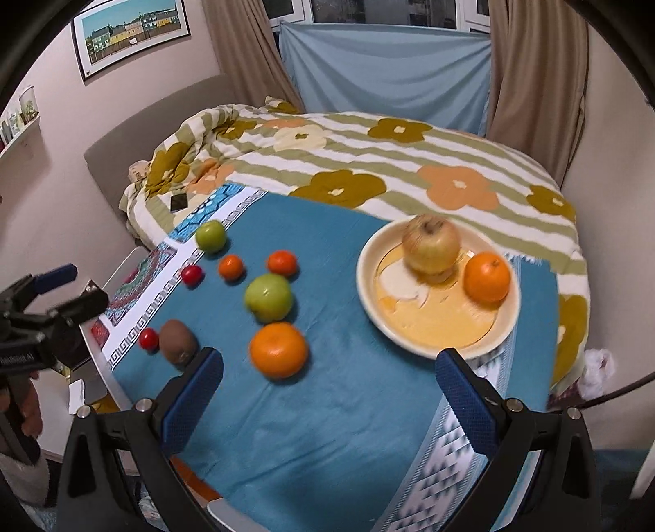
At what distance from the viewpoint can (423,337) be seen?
250 mm

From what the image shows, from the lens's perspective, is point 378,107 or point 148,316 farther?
point 378,107

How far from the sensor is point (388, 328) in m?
0.230

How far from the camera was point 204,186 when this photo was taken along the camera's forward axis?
35.54 inches

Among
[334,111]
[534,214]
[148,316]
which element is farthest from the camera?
[334,111]

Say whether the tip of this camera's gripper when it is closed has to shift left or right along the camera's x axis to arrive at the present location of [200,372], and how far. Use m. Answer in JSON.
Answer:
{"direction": "left", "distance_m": 0.051}

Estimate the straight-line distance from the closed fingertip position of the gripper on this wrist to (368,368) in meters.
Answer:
0.133

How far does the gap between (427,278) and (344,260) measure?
0.363ft

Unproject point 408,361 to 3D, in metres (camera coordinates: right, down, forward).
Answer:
(0.084, 0.085, 0.242)

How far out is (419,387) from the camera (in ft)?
0.735

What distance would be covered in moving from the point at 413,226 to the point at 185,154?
1106 mm

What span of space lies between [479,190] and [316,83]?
4.218 ft

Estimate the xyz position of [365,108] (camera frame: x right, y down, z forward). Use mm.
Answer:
(237, -1082, 1302)

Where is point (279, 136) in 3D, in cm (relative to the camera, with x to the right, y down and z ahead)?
(-22.7, -67.0, 101.8)

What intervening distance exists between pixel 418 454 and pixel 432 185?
741 millimetres

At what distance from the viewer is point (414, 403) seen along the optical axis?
0.707ft

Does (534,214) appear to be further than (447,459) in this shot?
Yes

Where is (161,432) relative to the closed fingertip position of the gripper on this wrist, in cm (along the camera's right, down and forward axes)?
(-5.1, 0.9, -7.7)

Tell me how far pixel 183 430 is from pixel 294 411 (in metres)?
0.181

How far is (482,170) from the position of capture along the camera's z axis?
2.409 feet

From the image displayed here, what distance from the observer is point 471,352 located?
0.673 ft

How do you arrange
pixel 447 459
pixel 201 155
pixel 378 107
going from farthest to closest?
pixel 378 107, pixel 201 155, pixel 447 459

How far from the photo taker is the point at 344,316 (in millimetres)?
283

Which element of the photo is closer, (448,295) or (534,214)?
(448,295)

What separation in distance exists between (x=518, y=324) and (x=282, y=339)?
0.905 ft

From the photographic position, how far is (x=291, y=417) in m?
0.221

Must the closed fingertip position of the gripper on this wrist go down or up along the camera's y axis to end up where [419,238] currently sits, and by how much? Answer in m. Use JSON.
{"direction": "up", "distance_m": 0.082}
